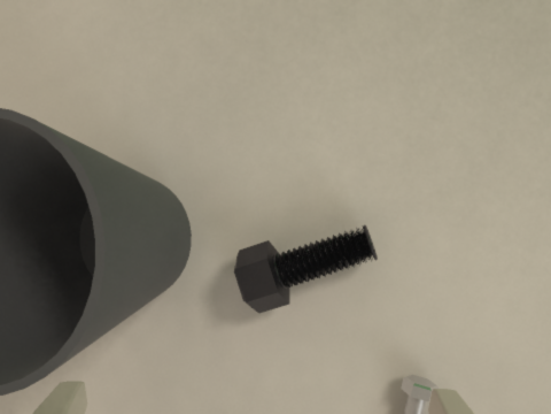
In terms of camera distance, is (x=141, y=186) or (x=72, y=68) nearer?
(x=141, y=186)

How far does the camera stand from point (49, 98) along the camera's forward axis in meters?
0.246

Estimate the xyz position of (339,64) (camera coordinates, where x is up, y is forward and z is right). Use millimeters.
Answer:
(64, 214, 29)

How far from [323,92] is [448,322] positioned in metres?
0.114

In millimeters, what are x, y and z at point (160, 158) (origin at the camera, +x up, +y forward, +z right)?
(24, 232, -57)

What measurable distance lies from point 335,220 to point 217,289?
2.54 inches

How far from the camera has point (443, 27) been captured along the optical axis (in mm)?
204

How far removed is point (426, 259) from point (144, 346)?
0.458ft

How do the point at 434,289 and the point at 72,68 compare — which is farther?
the point at 72,68

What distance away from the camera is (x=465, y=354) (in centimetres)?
19.9

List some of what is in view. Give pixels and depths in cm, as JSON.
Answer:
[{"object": "bolt", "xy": [278, 271], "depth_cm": 19.8}, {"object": "cup", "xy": [24, 248], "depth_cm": 20.5}]

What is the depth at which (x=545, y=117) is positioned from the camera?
19.5 cm

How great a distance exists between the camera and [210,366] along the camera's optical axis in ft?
0.733

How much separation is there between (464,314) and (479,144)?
0.235ft

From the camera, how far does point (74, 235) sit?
23.2 cm

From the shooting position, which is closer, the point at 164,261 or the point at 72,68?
the point at 164,261

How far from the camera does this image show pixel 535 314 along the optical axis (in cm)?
19.4

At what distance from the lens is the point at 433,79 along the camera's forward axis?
0.205m
